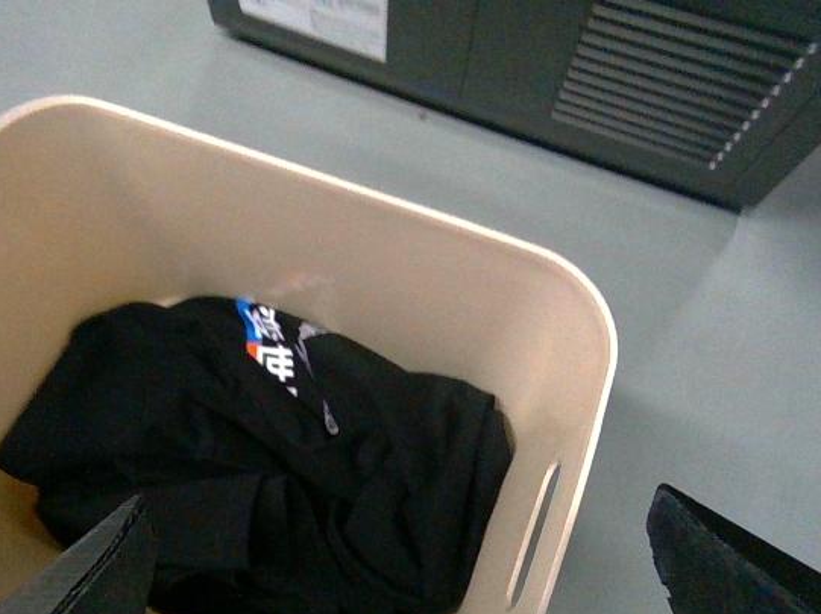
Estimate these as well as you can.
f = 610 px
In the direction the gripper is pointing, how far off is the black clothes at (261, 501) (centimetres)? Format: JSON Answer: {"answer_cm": 22.0}
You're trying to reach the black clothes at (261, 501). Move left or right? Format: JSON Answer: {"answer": "left"}
